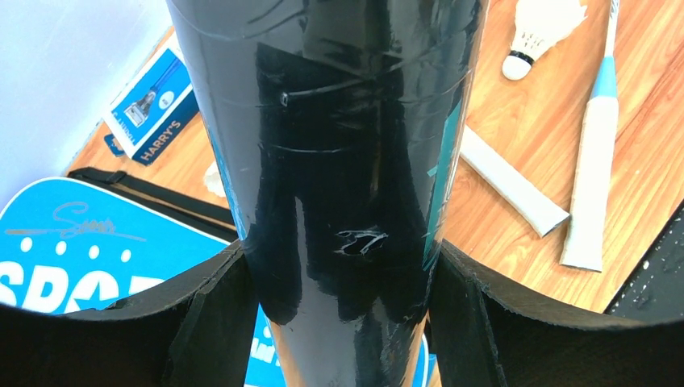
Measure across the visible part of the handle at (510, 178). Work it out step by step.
Physical size ≈ 2.6 cm
Endpoints: (499, 192), (517, 171)
Apparent size = √((517 − 499)² + (192 − 171)²) = 28 px
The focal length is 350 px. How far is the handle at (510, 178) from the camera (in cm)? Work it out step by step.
Distance from the camera = focal length × physical size / apparent size = 350 × 2.6 / 28 = 32.5 cm
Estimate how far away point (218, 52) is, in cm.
6.4
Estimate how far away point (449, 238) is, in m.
0.35
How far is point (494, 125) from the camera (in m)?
0.37
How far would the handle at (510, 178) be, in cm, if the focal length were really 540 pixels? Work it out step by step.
Distance from the camera = focal length × physical size / apparent size = 540 × 2.6 / 28 = 50.1 cm
